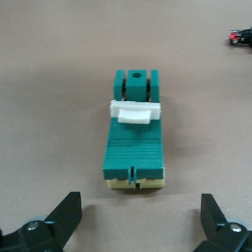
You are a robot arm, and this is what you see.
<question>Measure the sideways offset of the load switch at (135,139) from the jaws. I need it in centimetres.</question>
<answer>0.4 left</answer>
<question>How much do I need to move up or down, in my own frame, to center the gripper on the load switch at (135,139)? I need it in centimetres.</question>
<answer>5.3 up</answer>
